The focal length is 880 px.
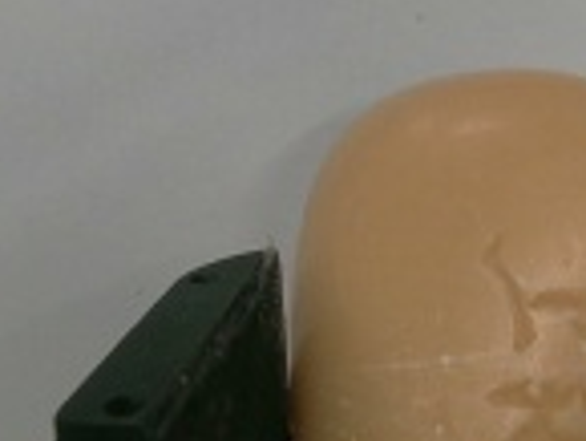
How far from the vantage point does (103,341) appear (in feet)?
0.42

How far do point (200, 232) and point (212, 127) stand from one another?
18 millimetres

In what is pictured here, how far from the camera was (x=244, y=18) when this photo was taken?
15.0 cm

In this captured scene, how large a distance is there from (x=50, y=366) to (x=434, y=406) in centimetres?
6.8

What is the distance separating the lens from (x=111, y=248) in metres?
0.14

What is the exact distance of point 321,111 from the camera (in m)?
0.14

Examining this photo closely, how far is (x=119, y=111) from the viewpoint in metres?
0.15

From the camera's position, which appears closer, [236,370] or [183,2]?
[236,370]

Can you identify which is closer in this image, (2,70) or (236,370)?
(236,370)

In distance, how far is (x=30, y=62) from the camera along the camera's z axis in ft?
0.50

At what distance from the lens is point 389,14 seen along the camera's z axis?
14.7cm

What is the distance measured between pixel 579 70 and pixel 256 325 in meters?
0.08

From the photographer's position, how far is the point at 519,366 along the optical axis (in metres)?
0.08

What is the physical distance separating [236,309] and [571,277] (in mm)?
32

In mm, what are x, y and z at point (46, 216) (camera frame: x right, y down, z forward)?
(-35, 0, 139)

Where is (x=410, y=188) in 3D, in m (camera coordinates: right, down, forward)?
(0.012, -0.003, 0.090)

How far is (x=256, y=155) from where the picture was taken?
0.455 ft

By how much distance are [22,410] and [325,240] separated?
0.06 metres

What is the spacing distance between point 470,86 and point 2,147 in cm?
8.0

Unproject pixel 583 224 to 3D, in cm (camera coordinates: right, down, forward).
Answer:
(2.8, 0.0, 8.2)
